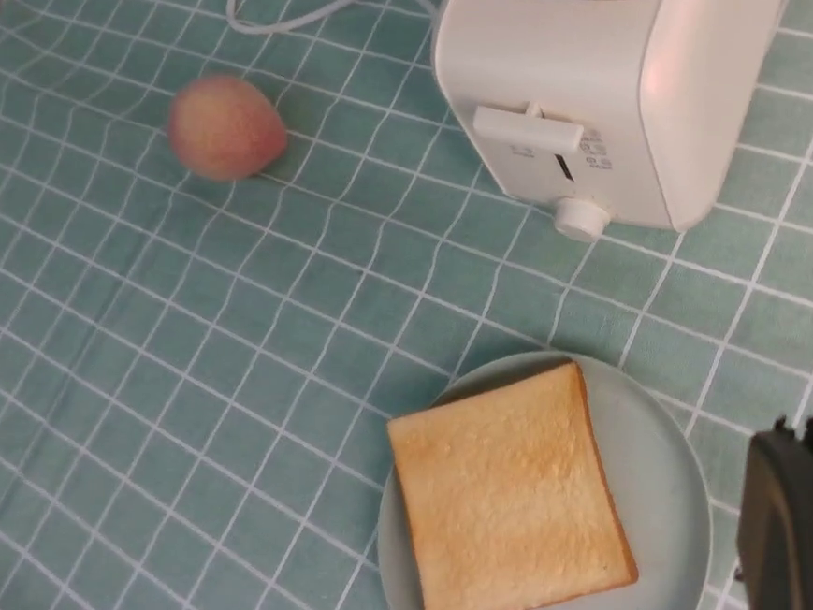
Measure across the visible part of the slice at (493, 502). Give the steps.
True size ~ 10.6 cm
Edge pixels: (410, 525), (603, 472)
Size in the image = sqrt((603 - 410)**2 + (525 - 472)**2) = 200 px
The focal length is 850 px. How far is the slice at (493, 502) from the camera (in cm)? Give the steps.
Distance = focal length * true size / size in the image = 850 * 10.6 / 200 = 45.0 cm
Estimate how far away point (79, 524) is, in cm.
61.5
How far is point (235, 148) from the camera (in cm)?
60.6
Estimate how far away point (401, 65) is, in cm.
65.1
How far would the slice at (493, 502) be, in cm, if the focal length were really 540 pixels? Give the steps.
Distance = focal length * true size / size in the image = 540 * 10.6 / 200 = 28.6 cm
